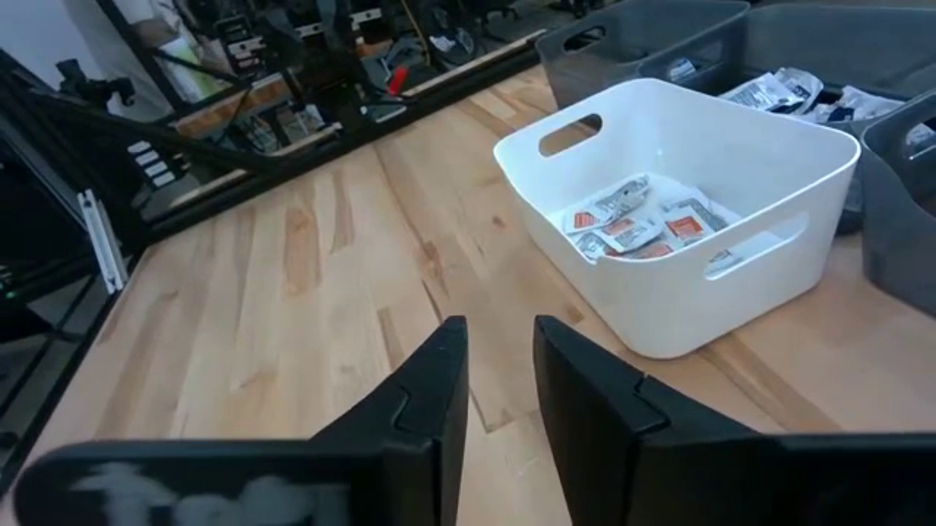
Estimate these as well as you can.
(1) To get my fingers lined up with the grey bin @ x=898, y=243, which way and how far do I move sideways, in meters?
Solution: My estimate is 0.196 m to the right.
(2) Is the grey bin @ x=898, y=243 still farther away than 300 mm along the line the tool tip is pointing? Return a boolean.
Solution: false
